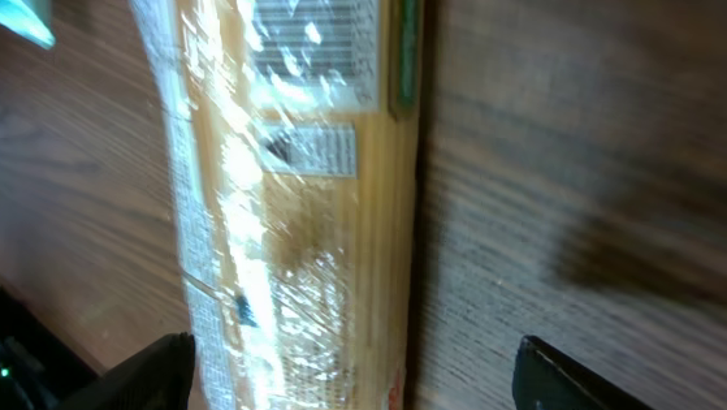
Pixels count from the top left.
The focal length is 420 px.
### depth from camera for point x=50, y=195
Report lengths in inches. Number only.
9.5

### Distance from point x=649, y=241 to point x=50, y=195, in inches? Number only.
11.4

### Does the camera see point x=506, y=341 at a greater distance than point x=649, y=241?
yes

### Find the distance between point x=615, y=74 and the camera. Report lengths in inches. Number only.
3.4

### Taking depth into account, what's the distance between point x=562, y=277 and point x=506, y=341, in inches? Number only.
1.1

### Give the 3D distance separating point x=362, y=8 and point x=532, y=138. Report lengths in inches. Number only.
1.9

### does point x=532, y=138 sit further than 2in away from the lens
yes

